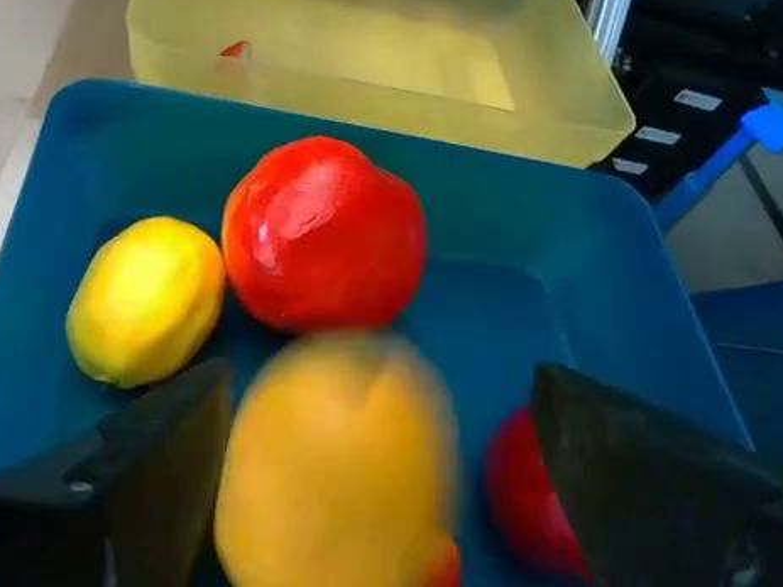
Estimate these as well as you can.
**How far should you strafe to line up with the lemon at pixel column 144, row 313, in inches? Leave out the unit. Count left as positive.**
2.6

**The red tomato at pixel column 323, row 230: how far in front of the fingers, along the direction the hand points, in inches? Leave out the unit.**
3.7

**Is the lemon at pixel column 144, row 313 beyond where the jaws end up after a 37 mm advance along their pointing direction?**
Yes.

